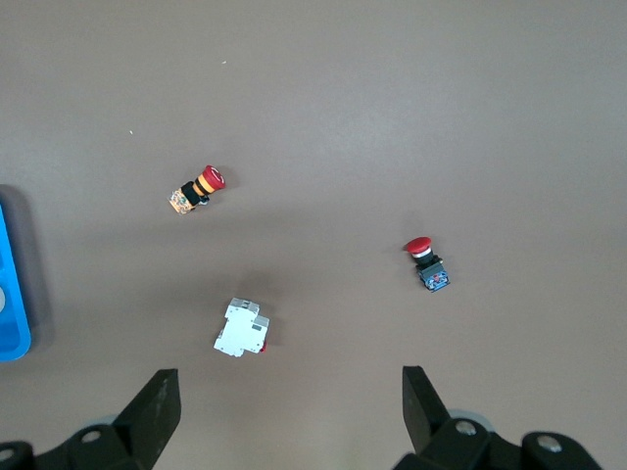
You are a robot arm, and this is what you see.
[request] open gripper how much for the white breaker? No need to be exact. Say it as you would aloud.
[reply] Six centimetres
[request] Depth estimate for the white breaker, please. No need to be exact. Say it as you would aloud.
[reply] Fifty-six centimetres
